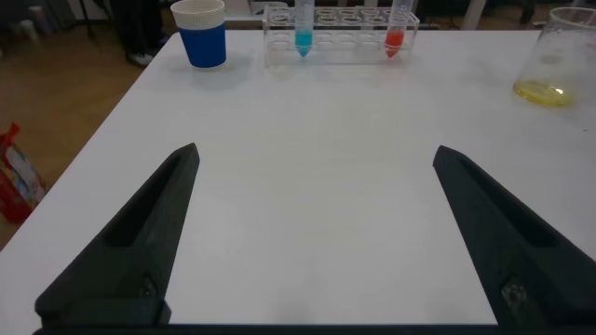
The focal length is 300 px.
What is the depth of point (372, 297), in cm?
22.3
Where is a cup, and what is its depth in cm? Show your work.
Pixel: (199, 14)
Endpoints: (179, 34), (224, 33)
Apparent size = sqrt((224 - 179)^2 + (34 - 33)^2) = 45 px
Actual size ≈ 6.5 cm
Distance = focal length * actual size / apparent size = 300 * 6.5 / 45 = 43.3 cm
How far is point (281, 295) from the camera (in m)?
0.22
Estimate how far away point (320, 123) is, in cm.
38.0
